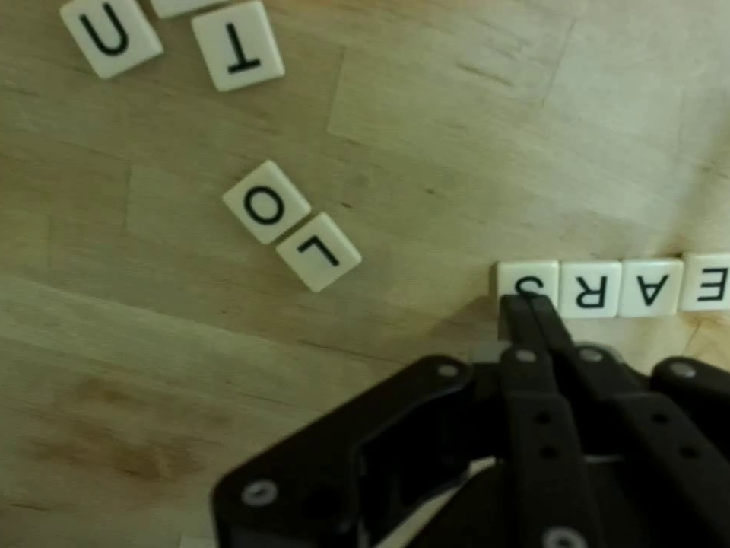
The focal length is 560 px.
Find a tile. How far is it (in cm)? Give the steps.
Location: (233, 31)
Edges: (203, 58), (273, 35)
Apparent span = √((273 - 203)² + (58 - 35)²) = 74 px
Physical span ≈ 1.9 cm
Distance = focal length × physical span / apparent span = 560 × 1.9 / 74 = 14.4 cm
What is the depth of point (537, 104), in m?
0.154
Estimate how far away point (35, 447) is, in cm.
19.8
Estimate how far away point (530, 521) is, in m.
0.071
